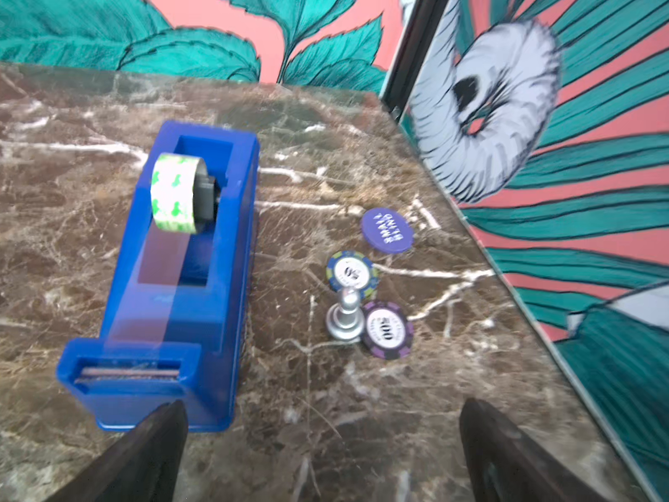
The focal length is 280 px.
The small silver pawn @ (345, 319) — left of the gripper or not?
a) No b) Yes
a

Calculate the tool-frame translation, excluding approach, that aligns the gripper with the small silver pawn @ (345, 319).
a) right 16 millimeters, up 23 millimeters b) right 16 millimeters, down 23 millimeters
b

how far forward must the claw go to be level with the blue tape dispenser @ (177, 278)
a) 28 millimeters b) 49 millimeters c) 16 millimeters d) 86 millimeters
b

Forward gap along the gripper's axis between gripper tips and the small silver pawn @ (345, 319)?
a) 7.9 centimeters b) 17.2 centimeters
a

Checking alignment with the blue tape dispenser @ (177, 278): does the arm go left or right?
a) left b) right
a

